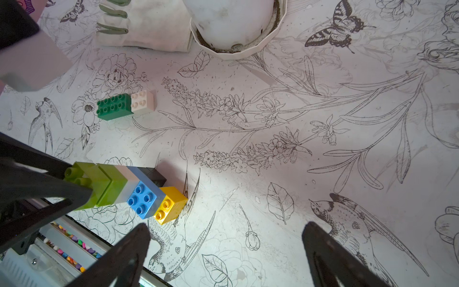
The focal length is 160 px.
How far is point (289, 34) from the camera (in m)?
0.259
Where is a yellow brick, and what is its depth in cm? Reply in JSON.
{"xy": [174, 201], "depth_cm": 21.3}
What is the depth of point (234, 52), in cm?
27.3
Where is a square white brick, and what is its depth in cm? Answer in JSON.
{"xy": [142, 100], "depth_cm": 27.8}
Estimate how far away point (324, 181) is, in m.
0.208
